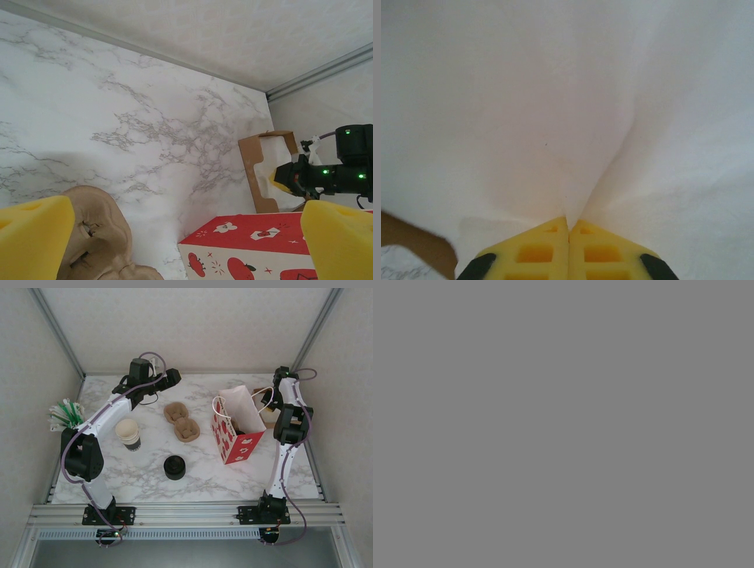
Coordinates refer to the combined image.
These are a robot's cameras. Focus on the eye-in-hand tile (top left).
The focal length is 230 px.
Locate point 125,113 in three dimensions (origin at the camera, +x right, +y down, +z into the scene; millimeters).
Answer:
(-98, -43, 372)

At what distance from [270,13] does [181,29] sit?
16.3cm

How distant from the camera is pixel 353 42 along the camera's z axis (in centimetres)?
54.9

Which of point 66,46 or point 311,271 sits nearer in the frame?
point 311,271

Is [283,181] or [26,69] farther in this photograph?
[283,181]

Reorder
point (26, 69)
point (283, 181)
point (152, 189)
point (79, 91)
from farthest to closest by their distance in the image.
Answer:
point (283, 181) → point (152, 189) → point (79, 91) → point (26, 69)

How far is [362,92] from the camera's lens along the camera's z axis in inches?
23.60

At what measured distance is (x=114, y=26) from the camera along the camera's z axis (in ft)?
1.27

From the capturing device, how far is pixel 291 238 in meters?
0.27

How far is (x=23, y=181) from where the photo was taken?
258 millimetres

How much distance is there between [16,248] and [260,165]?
53.1 cm

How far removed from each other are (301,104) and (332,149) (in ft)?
0.54

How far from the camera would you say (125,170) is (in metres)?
0.34

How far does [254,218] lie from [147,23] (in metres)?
0.37

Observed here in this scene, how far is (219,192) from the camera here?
1.525 ft

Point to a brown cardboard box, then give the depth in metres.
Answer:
(250,169), 0.533 metres

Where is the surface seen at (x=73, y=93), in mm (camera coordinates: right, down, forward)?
(-160, -66, 324)

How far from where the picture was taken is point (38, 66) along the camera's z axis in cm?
30.2
